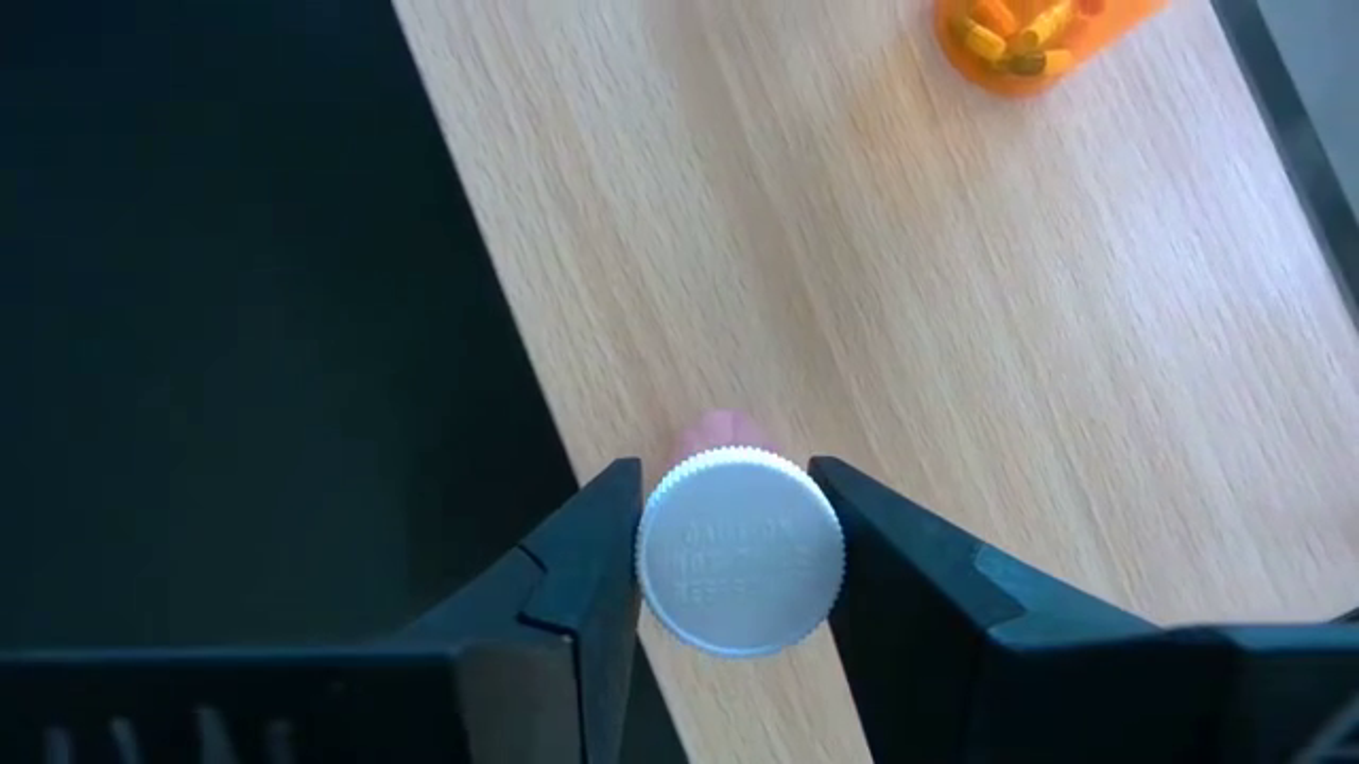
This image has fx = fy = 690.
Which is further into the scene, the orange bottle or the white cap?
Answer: the orange bottle
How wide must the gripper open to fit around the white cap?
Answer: roughly 2.7 cm
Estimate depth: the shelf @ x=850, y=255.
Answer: roughly 16.5 cm
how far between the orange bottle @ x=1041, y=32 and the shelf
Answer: roughly 6.4 cm
